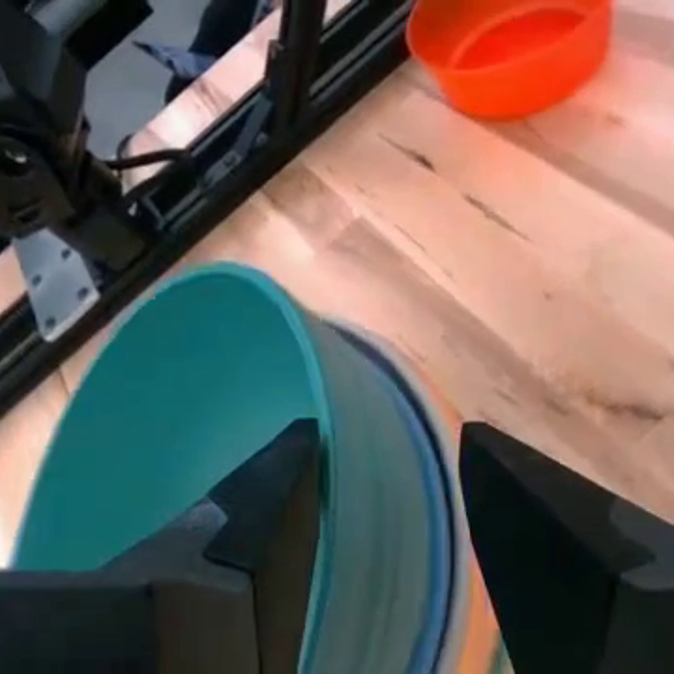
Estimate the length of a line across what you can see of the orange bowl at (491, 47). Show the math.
Actual span ≈ 10.2 cm
Edges: (420, 59), (601, 59)
Span in the image = 601 - 420 = 181 px
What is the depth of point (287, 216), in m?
0.40
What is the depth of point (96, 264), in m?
0.43
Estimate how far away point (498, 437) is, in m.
0.10
